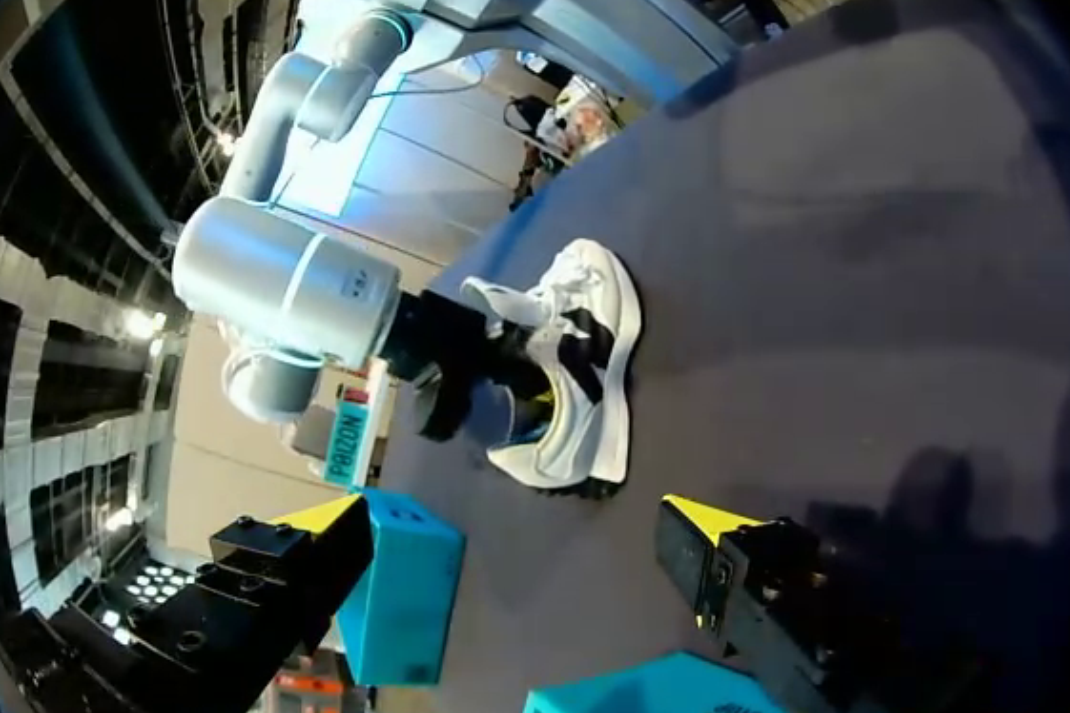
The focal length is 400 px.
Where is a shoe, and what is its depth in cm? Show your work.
Location: (580, 313)
Edges: (547, 274), (579, 483)
Apparent size = √((579 - 547)² + (483 - 274)²) = 211 px
True size ≈ 20.8 cm
Depth = focal length × true size / apparent size = 400 × 20.8 / 211 = 39.4 cm
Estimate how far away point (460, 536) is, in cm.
58.3
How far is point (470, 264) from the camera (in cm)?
97.7
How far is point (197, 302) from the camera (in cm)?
25.4
